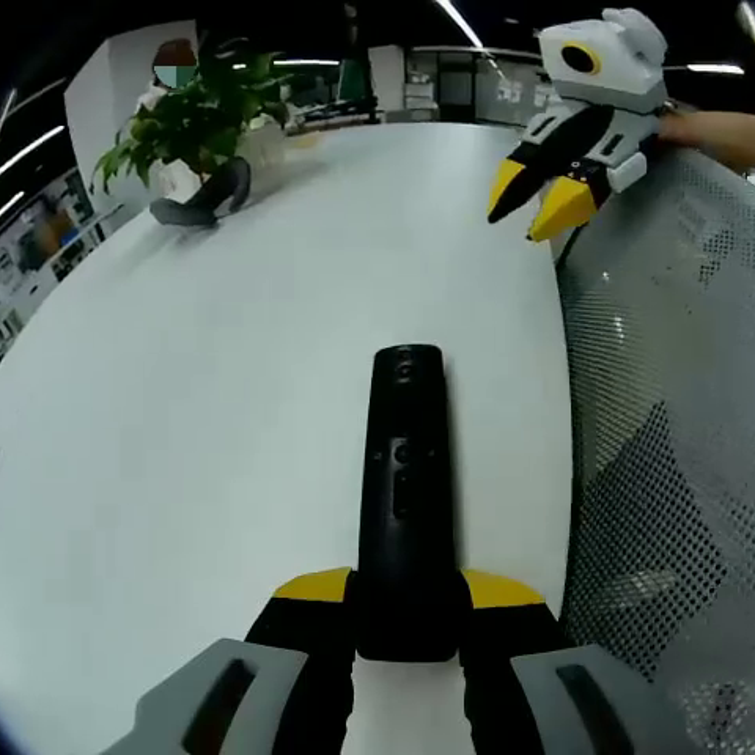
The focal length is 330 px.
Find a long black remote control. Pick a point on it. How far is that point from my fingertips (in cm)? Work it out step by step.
Where the fingertips would meet: at (405, 533), depth ≈ 12.4 cm
Long black remote control: at (411, 590), depth ≈ 10.3 cm
Forward = object depth - fingertip depth = 10.3 - 12.4 = -2.1 cm
Right of the fingertips ≈ 0.2 cm
Down from the fingertips ≈ 1.4 cm
Distance = sqrt(forward^2 + right^2 + down^2) = sqrt((-2.1)^2 + 0.2^2 + 1.4^2) = 2.5 cm
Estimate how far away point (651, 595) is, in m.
0.102
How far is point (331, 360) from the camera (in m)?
0.196
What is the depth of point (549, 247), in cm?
27.2
